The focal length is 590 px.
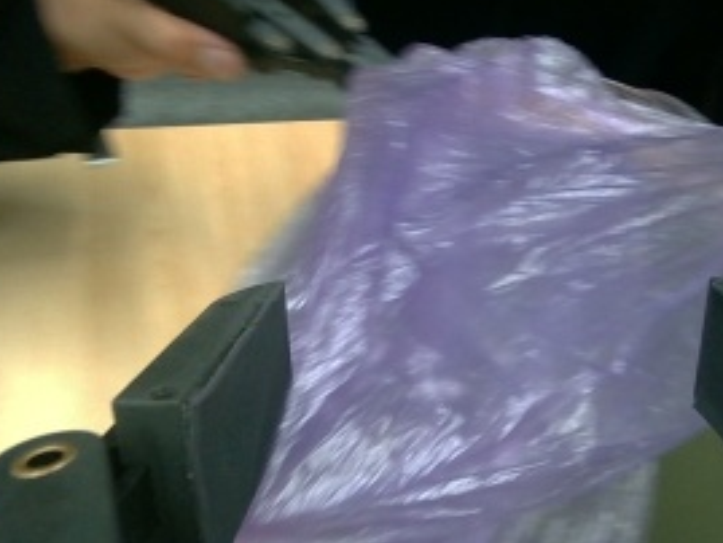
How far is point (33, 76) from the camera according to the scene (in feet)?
1.059

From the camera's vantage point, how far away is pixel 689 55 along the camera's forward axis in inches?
56.24

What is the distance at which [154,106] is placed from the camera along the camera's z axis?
1.200 meters

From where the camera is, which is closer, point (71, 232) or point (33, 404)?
point (33, 404)

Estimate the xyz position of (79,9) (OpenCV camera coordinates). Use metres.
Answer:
(-0.128, -0.121, 0.287)

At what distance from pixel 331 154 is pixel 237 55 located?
0.264m

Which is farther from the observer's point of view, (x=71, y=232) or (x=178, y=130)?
(x=178, y=130)

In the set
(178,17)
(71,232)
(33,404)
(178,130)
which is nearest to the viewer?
(178,17)

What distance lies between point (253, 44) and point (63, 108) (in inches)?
5.74

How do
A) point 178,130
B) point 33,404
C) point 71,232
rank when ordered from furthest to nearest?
point 178,130, point 71,232, point 33,404

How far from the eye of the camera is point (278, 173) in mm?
492

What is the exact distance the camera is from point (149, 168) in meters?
0.478

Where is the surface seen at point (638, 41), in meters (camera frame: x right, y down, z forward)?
(0.725, -0.605, 1.441)

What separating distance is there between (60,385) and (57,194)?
15.7 cm

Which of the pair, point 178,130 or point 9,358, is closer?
point 9,358

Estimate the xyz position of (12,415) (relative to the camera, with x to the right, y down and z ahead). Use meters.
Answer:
(-0.188, 0.078, 0.346)

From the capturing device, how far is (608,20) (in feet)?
4.927

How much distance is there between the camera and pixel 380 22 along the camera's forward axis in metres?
1.360

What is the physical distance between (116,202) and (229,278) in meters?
0.106

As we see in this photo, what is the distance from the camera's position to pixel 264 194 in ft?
1.562

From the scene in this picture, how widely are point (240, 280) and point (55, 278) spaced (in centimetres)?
11.4

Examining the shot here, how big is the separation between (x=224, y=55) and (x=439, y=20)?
127.9cm

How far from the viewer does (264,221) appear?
457 millimetres
